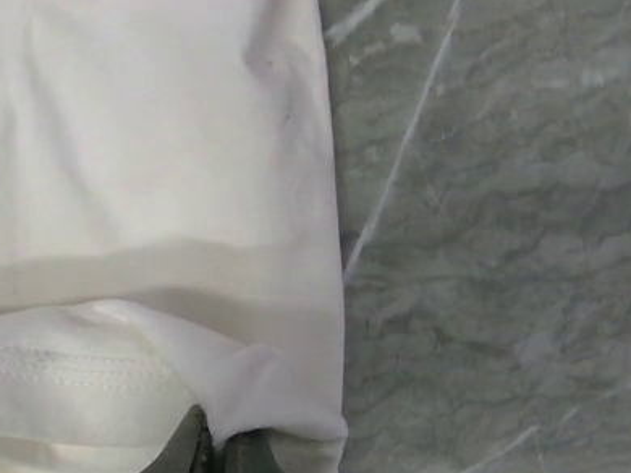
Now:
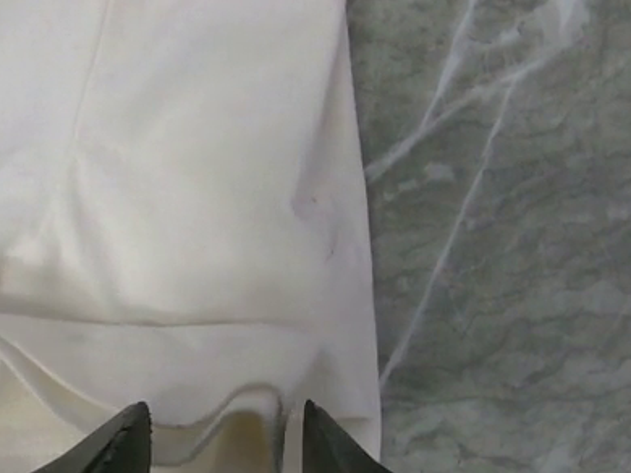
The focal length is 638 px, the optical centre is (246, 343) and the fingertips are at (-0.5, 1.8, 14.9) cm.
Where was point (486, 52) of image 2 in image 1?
out of view
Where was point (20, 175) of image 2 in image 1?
out of view
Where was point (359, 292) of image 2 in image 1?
[319, 159]
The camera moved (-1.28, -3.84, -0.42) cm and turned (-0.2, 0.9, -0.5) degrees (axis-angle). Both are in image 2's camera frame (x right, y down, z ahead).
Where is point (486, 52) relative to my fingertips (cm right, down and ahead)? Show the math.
Match in image 1: out of view, so can't triangulate
Depth by eye ≈ 17.6 cm
Right of the camera = (x - centre x) * depth / focal length = (486 - 246) * 17.6 / 638 = 6.6 cm
Down from the camera = (y - centre y) * depth / focal length = (52 - 343) * 17.6 / 638 = -8.0 cm
Offset = (right, down, depth) - fingertips = (6.6, -8.0, 17.6) - (-0.5, 1.8, 14.9) = (7.1, -9.8, 2.7) cm
Between the fingers? no
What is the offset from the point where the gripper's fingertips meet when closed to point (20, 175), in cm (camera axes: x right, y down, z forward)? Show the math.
Match in image 1: out of view, so can't triangulate
Depth by eye ≈ 16.3 cm
Right of the camera = (x - centre x) * depth / focal length = (20 - 246) * 16.3 / 638 = -5.8 cm
Down from the camera = (y - centre y) * depth / focal length = (175 - 343) * 16.3 / 638 = -4.3 cm
Offset = (right, down, depth) - fingertips = (-5.8, -4.3, 16.3) - (-0.5, 1.8, 14.9) = (-5.3, -6.1, 1.4) cm
Between the fingers? no
